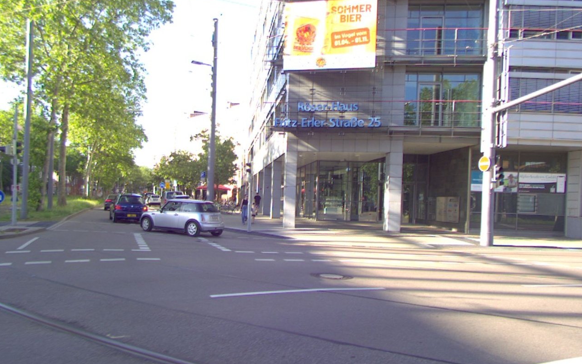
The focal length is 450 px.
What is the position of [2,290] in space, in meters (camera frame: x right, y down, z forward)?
(-4.35, 1.57, 6.41)

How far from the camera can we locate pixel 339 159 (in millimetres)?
27816

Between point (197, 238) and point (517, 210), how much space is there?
16706 millimetres

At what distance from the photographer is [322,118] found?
2365 cm

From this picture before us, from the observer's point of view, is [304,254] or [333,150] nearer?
[304,254]

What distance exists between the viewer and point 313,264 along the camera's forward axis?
407 inches

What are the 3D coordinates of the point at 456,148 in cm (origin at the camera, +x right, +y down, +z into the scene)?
(829, -160, 2394)

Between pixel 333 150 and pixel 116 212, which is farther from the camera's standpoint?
pixel 333 150

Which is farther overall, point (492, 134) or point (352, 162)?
point (352, 162)

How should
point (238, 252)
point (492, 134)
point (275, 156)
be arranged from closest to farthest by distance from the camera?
point (238, 252) → point (492, 134) → point (275, 156)

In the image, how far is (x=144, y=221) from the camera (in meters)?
18.1

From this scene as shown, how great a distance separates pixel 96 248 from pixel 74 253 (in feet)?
3.38

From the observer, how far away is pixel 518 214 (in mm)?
24353

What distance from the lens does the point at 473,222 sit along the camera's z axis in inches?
955

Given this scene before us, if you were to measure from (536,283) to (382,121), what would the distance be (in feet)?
50.0

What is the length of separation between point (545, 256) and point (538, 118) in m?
9.08

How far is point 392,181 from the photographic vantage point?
23.2 meters

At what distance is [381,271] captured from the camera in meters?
9.53

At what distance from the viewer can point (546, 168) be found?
24.5m

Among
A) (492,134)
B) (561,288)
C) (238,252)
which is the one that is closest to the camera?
(561,288)

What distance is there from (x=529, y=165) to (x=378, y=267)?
17.7 metres

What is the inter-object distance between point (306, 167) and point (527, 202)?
590 inches

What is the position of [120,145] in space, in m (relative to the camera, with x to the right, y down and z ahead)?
(-19.81, -4.07, 51.35)
